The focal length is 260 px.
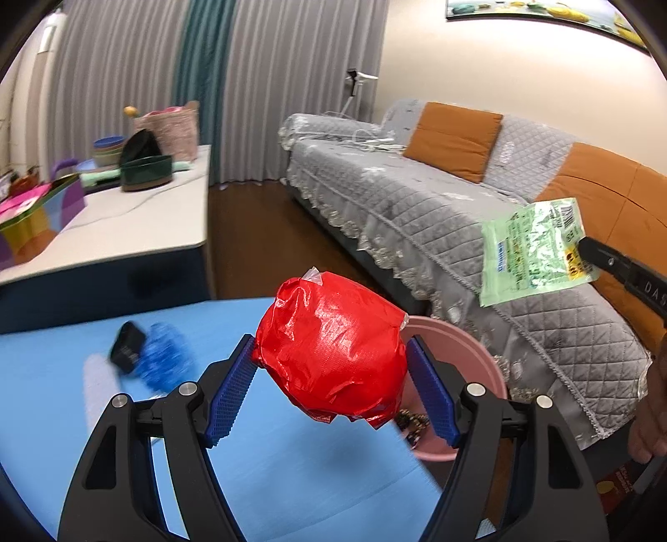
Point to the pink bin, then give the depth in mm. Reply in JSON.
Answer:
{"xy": [466, 354], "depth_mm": 381}

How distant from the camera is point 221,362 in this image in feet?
0.290

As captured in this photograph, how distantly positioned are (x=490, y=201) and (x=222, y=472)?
2.981 feet

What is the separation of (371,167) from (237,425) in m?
0.858

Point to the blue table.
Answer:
(52, 403)

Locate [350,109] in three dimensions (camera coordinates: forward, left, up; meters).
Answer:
(1.856, -0.141, 1.375)

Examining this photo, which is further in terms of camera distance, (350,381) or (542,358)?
(542,358)

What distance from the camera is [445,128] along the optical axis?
3.572 feet

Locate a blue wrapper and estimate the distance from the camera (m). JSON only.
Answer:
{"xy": [165, 360], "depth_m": 0.206}

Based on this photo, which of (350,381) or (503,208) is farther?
(503,208)

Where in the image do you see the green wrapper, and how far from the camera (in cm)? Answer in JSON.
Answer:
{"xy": [533, 246], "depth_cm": 17.8}

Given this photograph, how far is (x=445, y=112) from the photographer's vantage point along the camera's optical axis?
1.086 meters

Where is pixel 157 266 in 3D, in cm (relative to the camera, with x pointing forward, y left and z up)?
(25.4, 21.1, 0.7)

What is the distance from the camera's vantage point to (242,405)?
214 mm

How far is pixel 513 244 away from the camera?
20.0 cm

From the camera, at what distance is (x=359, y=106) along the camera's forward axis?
191.4 cm

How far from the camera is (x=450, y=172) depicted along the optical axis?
1.077 metres

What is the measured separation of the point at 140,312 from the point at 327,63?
2274 mm

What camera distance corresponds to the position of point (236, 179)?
192.0 cm

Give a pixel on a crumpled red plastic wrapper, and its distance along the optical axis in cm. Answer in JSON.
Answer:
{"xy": [333, 354], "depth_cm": 9.9}

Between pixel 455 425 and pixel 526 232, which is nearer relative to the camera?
pixel 455 425

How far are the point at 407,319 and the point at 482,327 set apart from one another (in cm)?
49.4
